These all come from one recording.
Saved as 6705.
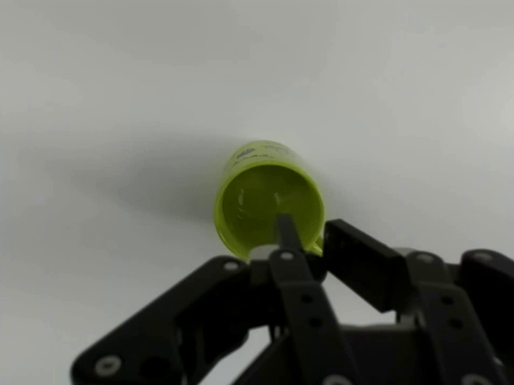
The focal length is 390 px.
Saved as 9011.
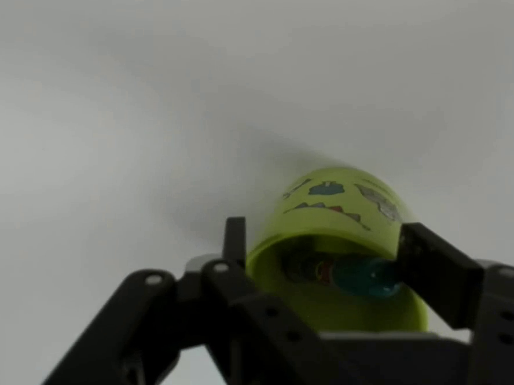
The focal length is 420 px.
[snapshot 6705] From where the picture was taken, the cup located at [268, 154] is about 11.6 inches away.
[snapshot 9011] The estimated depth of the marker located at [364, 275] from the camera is 6.7 inches.
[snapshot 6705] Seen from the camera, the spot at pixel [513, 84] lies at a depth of 14.5 inches.
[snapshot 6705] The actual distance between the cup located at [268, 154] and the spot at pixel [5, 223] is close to 11.6 inches.
